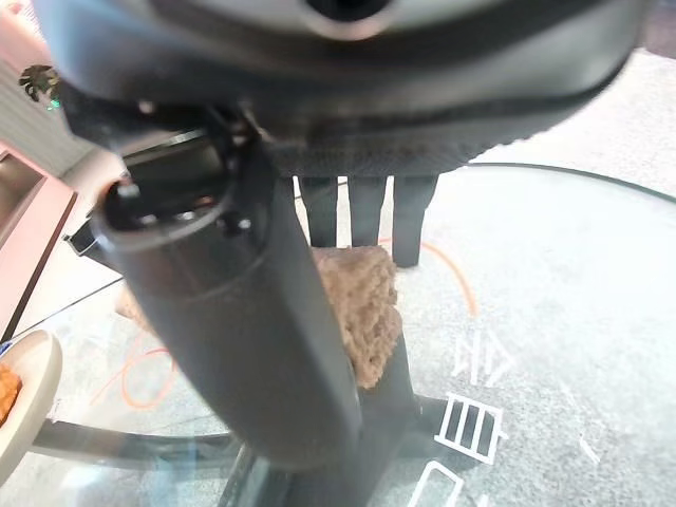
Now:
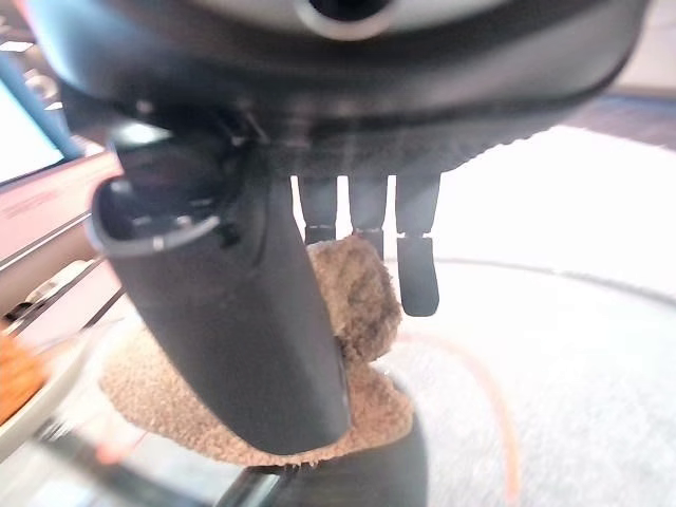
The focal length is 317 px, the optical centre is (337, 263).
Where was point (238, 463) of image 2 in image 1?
hidden
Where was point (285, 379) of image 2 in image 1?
moved
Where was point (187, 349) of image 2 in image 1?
on the gripper
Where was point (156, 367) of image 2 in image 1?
hidden
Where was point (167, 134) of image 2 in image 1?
moved
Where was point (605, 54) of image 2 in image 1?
on the gripper
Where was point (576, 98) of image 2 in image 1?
on the gripper
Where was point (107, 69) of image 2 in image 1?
on the gripper
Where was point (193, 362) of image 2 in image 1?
on the gripper
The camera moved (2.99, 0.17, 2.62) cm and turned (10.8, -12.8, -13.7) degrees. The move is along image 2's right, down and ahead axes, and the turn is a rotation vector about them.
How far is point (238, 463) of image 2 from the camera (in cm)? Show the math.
Match in image 1: hidden, so can't triangulate
Estimated depth ≈ 11.8 cm
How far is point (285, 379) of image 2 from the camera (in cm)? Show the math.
Match in image 1: it moved, so can't triangulate
Estimated depth ≈ 7.0 cm
